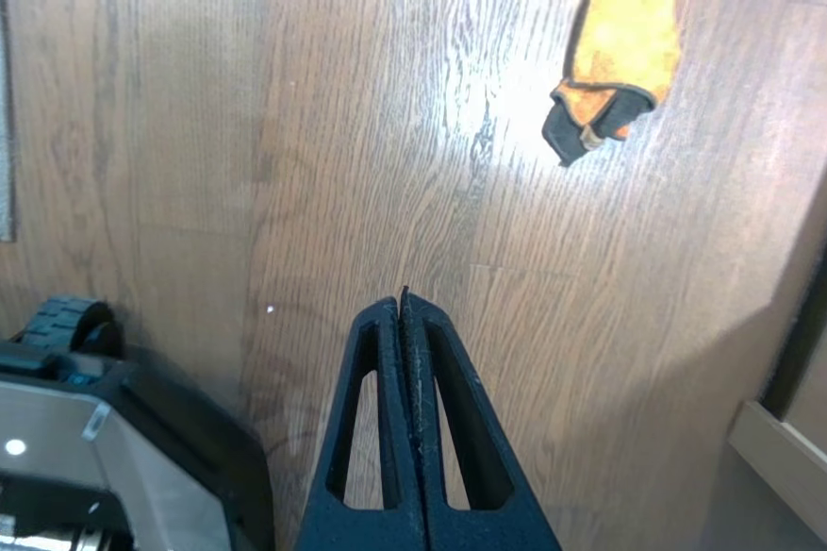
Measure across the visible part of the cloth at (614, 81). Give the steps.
Real size ≈ 9.7 cm
Edge pixels: (568, 63), (663, 100)
Apparent size = sqrt((663 - 568)^2 + (100 - 63)^2) = 102 px
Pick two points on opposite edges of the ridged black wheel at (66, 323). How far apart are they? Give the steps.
Real size ≈ 10.4 cm
Edge pixels: (31, 319), (120, 330)
Apparent size = sqrt((120 - 31)^2 + (330 - 319)^2) = 90 px
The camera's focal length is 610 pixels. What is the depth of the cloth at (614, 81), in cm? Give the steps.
Distance from the camera = focal length * real size / apparent size = 610 * 9.7 / 102 = 58.0 cm
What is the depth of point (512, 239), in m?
0.68
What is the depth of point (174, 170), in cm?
67.3
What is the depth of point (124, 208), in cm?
69.3
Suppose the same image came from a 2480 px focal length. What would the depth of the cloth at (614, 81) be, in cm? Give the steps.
Distance from the camera = focal length * real size / apparent size = 2480 * 9.7 / 102 = 235.8 cm
